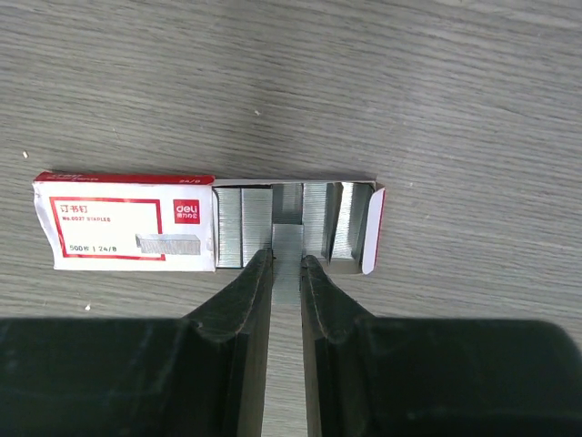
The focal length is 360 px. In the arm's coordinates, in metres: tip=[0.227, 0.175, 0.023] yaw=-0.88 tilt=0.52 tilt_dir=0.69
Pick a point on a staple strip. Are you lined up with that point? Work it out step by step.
Staple strip: pixel (288, 238)
Going straight down, the gripper lands at: (285, 253)
Error right in the picture ≈ 0.001 m
Error up in the picture ≈ 0.007 m
Picture right, in the arm's axes = (cos(yaw), sin(yaw)) = (cos(-0.88), sin(-0.88)) = (0.637, -0.771)
Picture up, in the arm's axes = (-sin(yaw), cos(yaw)) = (0.771, 0.637)
Move = error right · picture right + error up · picture up = 0.001 · (0.637, -0.771) + 0.007 · (0.771, 0.637) = (0.006, 0.004) m
Target = tip + move = (0.227, 0.175) + (0.006, 0.004) = (0.233, 0.179) m
Length of the move = √(0.006² + 0.004²) = 0.007 m
Lined up (within 0.02 m)? 0.007 < 0.02, so yes
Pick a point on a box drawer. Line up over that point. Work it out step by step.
Box drawer: pixel (318, 223)
Going straight down, the gripper lands at: (285, 253)
Error right in the picture ≈ 0.014 m
Error up in the picture ≈ 0.013 m
Picture right, in the arm's axes = (cos(yaw), sin(yaw)) = (cos(-0.88), sin(-0.88)) = (0.637, -0.771)
Picture up, in the arm's axes = (-sin(yaw), cos(yaw)) = (0.771, 0.637)
Move = error right · picture right + error up · picture up = 0.014 · (0.637, -0.771) + 0.013 · (0.771, 0.637) = (0.019, -0.003) m
Target = tip + move = (0.227, 0.175) + (0.019, -0.003) = (0.246, 0.172) m
Length of the move = √(0.019² + (-0.003)²) = 0.019 m
Lined up already (within 0.02 m)? 0.019 < 0.02, so yes
